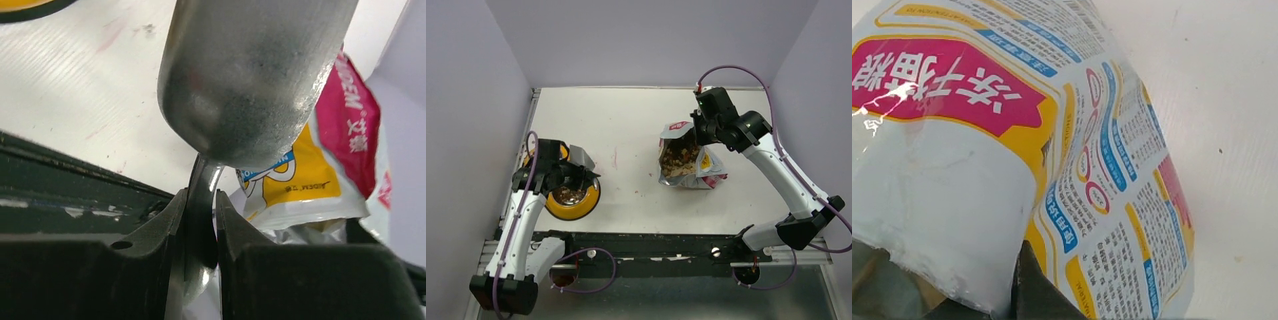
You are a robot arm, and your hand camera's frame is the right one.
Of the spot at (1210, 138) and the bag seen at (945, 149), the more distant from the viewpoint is the spot at (1210, 138).
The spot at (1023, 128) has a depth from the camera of 14.6 centimeters.
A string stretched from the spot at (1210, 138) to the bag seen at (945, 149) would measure 34.6 centimeters.
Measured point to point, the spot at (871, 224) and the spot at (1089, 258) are 9.8 centimeters apart.
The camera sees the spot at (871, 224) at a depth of 11.2 centimeters.
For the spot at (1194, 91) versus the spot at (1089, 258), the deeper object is the spot at (1194, 91).
